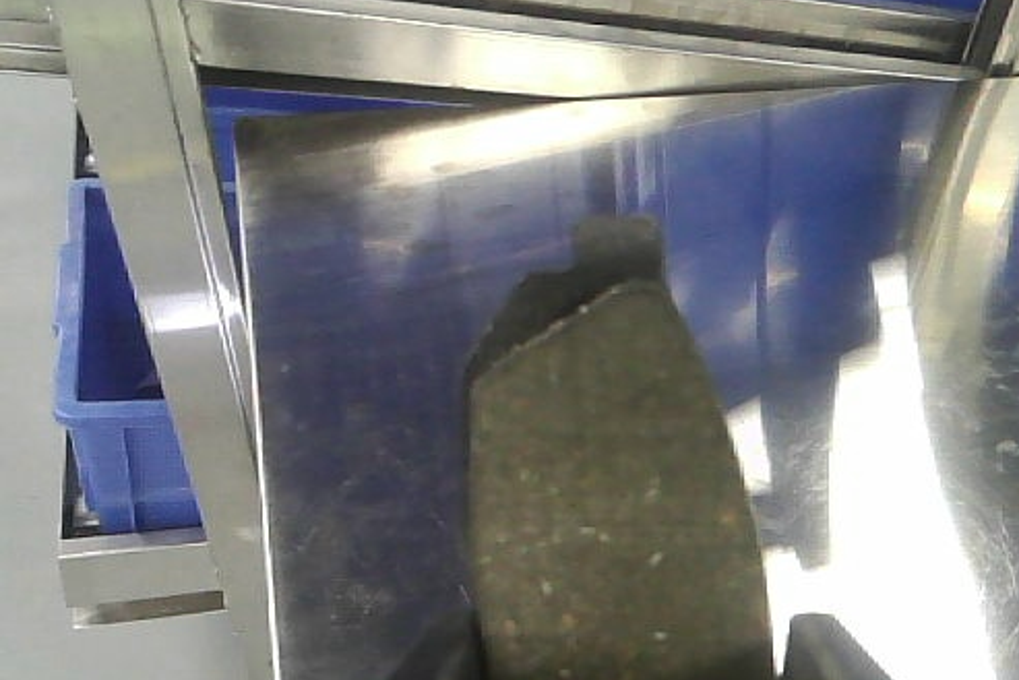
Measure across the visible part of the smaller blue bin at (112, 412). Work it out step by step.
Physical span ≈ 28.3 cm
Endpoints: (63, 248), (147, 530)
Span in the image = √((147 - 63)² + (530 - 248)²) = 294 px
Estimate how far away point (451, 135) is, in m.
0.634
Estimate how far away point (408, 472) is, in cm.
43.1
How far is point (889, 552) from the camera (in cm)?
42.7
